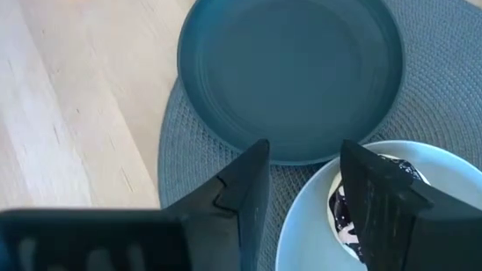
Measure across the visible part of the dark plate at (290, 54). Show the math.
Physical size: about 19.6 cm
Edge pixels: (193, 108), (388, 11)
Size in pixels = sqrt((388 - 193)^2 + (108 - 11)^2) = 218 px
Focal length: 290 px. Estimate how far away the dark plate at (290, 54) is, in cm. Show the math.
Depth = focal length * physical size / size in pixels = 290 * 19.6 / 218 = 26.1 cm
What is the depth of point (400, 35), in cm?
25.1
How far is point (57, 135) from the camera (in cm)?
25.4
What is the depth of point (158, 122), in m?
0.258
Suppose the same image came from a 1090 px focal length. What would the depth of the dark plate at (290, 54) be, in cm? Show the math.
Depth = focal length * physical size / size in pixels = 1090 * 19.6 / 218 = 98.0 cm
